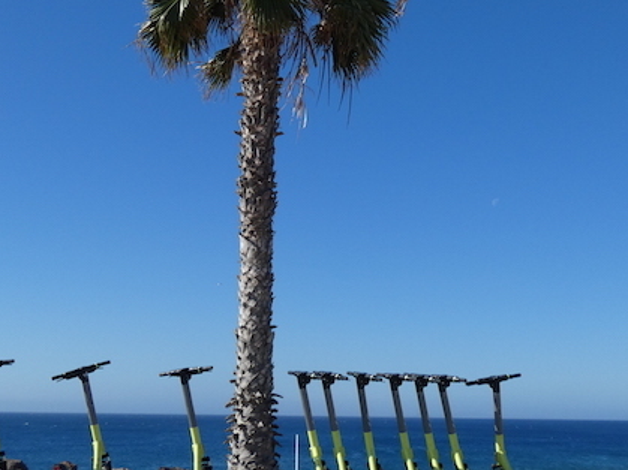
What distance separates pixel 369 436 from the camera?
11.4m

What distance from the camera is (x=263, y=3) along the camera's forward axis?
11788 millimetres

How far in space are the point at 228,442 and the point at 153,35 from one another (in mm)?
7108

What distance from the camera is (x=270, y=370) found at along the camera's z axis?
40.6 feet

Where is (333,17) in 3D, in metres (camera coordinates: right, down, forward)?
(0.32, -3.65, 13.16)

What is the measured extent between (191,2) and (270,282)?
4.86 metres

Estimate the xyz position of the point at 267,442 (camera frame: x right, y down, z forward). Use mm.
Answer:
(-712, 3133, 12223)

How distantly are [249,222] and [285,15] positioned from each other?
3.24 meters

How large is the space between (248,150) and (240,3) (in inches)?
95.8

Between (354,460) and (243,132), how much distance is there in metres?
59.3

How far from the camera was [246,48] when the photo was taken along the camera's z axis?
1306 cm

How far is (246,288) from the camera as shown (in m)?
12.4

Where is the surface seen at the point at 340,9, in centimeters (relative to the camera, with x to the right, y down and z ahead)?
(44, -372, 1296)

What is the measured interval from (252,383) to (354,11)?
619 centimetres

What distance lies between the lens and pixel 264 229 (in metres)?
12.6

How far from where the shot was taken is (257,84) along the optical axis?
42.2 feet

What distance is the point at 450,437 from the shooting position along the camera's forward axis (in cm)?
1105

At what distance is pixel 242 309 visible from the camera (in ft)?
40.6
